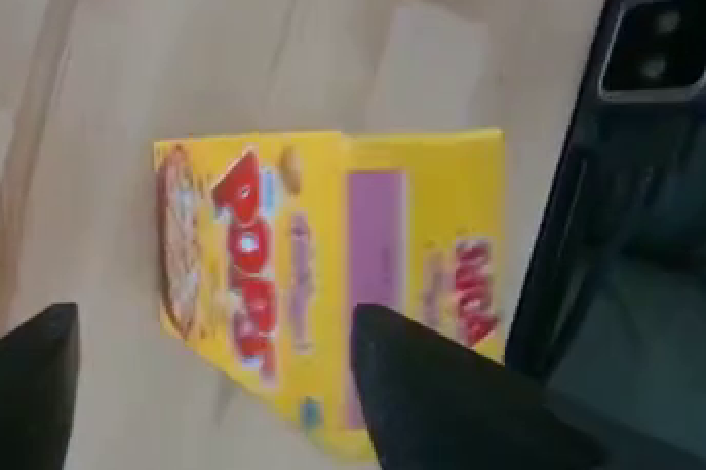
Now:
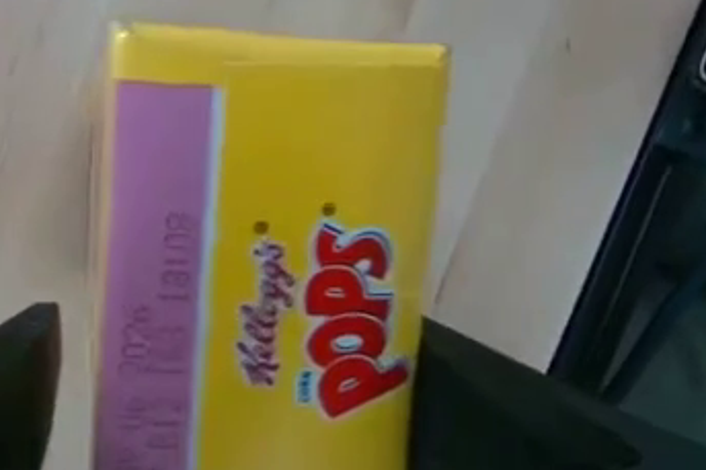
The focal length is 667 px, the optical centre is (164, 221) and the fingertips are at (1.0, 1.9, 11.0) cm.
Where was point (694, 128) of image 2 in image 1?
[600, 130]
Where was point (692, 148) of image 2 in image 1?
[599, 146]
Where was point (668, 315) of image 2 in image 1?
[595, 277]
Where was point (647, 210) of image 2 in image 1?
[573, 194]
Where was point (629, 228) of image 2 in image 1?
[561, 210]
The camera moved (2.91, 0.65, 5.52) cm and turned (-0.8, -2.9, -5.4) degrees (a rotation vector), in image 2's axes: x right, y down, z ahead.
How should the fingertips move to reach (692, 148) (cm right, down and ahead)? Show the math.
Match in image 1: (599, 146)
Lens distortion: small
With the camera's turn undone = (599, 146) rotated by (0.8, 2.9, 5.4) degrees = (655, 178)
Shift in x = 655 − 692 = -37 px
Pixels from centre = 655 − 164 = 491 px
Depth = (focal length × move right − pixels from centre × move ahead) / shift = (667 × 2.91 − 491 × 5.52) / (-37) = (1940.97 − 2710.32) / (-37) = -769.35 / (-37) = 20.8 cm
Right of the camera ≈ 16.7 cm
Down from the camera ≈ -2.3 cm
From the fingertips = (right, down, depth) − fingertips = (16.7, -2.3, 20.8) − (1.0, 1.9, 11.0) = (15.7, -4.2, 9.8) cm
Is that point where the fingertips would close? no
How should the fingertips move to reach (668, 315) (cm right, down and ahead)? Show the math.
Match in image 1: (595, 277)
Lens distortion: small
With the camera's turn undone = (595, 277) rotated by (0.8, 2.9, 5.4) degrees = (637, 313)
Shift in x = 637 − 668 = -31 px
Pixels from centre = 637 − 164 = 473 px
Depth = (focal length × move right − pixels from centre × move ahead) / shift = (667 × 2.91 − 473 × 5.52) / (-31) = (1940.97 − 2610.96) / (-31) = -669.99 / (-31) = 21.6 cm
Right of the camera ≈ 16.5 cm
Down from the camera ≈ 3.1 cm
From the fingertips = (right, down, depth) − fingertips = (16.5, 3.1, 21.6) − (1.0, 1.9, 11.0) = (15.5, 1.2, 10.6) cm
Is that point where the fingertips would close? no
